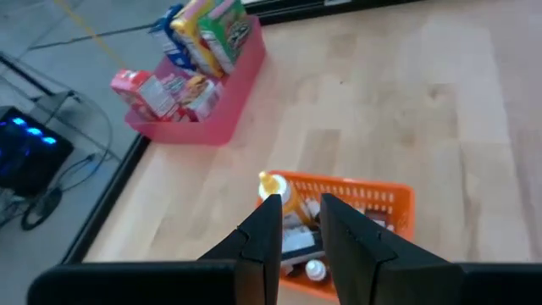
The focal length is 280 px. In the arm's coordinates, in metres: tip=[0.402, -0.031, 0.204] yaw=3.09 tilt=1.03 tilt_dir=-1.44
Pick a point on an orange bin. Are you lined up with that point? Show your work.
Orange bin: pixel (372, 203)
Spot straight below the gripper: (344, 298)
Gap right in the picture ≈ 0.043 m
Gap up in the picture ≈ 0.082 m
Picture right, in the arm's axes = (cos(yaw), sin(yaw)) = (cos(3.09), sin(3.09)) = (-0.999, 0.052)
Picture up, in the arm's axes = (-sin(yaw), cos(yaw)) = (-0.052, -0.999)
Move = gap right × picture right + gap up × picture up = 0.043 × (-0.999, 0.052) + 0.082 × (-0.052, -0.999) = (-0.047, -0.080) m
Goal = tip + move = (0.402, -0.031) + (-0.047, -0.080) = (0.355, -0.111) m
Distance to move = √((-0.047)² + (-0.080)²) = 0.093 m
Lined up (within 0.02 m)? 0.093 ≥ 0.02, so no
